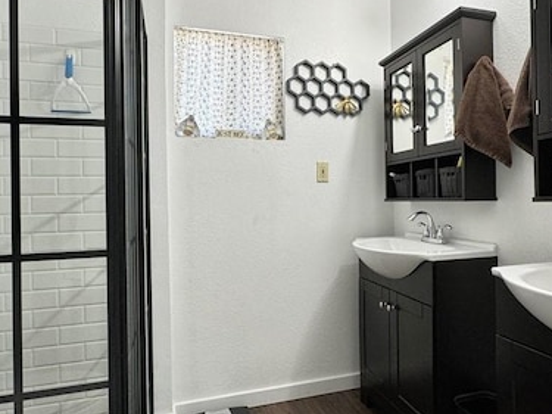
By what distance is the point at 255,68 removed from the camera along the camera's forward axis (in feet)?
7.36

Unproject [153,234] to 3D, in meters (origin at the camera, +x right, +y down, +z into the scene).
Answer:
(-0.63, 0.14, 2.04)

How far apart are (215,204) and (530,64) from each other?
1.59 metres

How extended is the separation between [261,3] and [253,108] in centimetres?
62

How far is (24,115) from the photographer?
3.14 ft

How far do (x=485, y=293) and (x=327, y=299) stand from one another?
3.16 ft

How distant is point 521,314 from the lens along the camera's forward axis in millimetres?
1114

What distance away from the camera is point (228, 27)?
7.19ft

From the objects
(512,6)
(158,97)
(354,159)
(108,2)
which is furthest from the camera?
(354,159)

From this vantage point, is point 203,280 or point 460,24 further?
point 203,280

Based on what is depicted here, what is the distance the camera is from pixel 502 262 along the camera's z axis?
1651 millimetres

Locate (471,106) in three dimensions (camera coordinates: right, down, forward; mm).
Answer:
(828, -424, 1585)

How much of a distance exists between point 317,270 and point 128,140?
1505mm

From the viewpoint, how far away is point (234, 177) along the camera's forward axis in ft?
7.26

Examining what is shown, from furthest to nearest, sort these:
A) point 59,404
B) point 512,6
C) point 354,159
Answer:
point 354,159 > point 512,6 > point 59,404

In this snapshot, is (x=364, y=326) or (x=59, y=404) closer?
(x=59, y=404)

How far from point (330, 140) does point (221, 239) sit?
0.89m

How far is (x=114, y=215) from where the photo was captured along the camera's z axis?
0.96 metres

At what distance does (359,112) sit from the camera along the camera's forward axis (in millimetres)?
2406

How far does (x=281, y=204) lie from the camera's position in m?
2.29

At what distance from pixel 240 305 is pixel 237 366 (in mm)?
342

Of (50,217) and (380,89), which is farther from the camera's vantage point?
(380,89)

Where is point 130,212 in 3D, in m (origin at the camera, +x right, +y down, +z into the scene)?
(-0.44, 0.02, 1.19)
